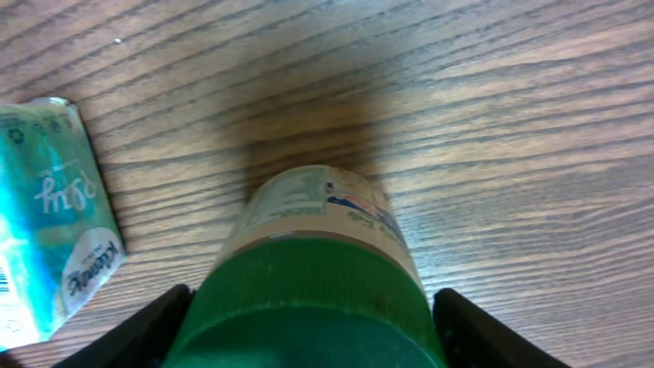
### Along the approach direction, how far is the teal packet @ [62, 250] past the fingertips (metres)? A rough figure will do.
0.02 m

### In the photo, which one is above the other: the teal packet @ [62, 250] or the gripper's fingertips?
the teal packet @ [62, 250]

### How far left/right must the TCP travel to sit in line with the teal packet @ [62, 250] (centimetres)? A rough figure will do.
9 cm to the left

